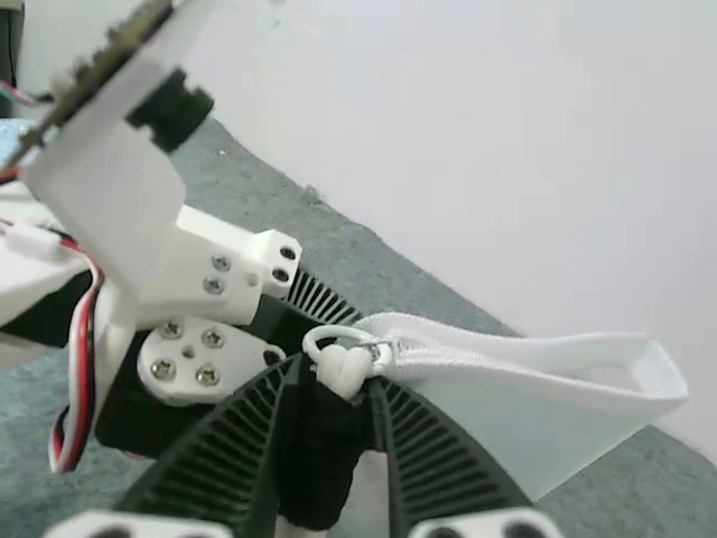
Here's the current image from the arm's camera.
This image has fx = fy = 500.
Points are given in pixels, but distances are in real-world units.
Between the point at (241, 46) and the point at (588, 137), the distance is nineteen inches.
Between the point at (401, 456) and the point at (618, 36), the distance is nineteen inches.
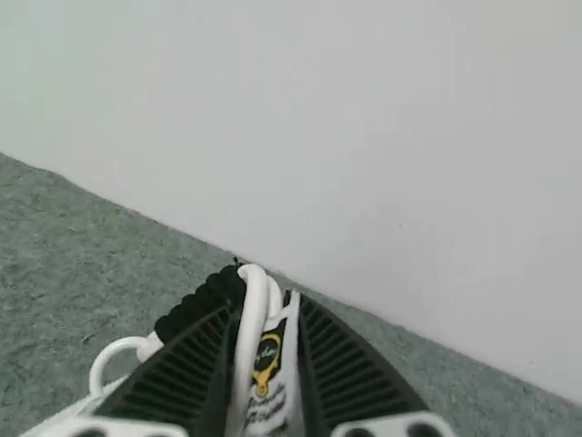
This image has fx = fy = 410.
Between the point at (284, 141) and the point at (146, 113), the distance is six inches.
Between the point at (201, 55) and the point at (141, 243), the distance is nine inches.
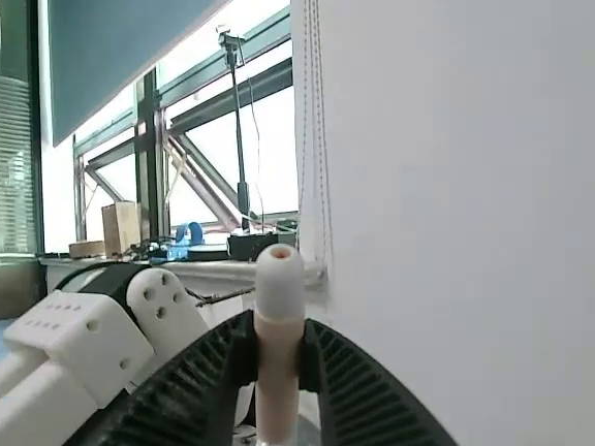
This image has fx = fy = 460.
Between the point at (521, 43) and the point at (56, 3), the distance is eighty-nine inches.
Between the point at (496, 88) and the point at (523, 223), the distance is seven inches.
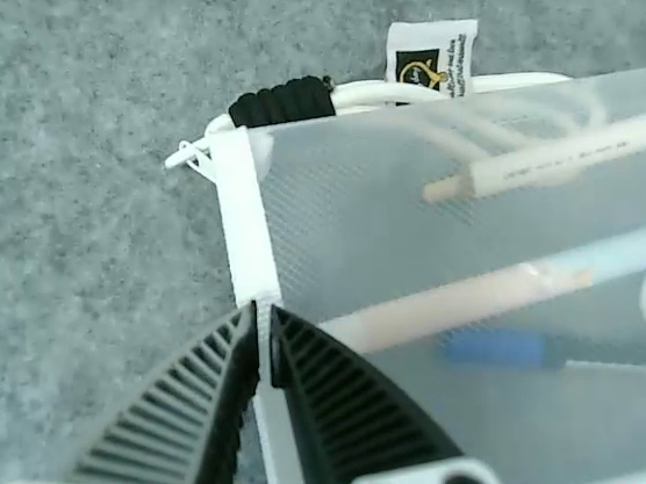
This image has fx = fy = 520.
Between the point at (416, 441) and the point at (208, 52), the distance is seven inches.
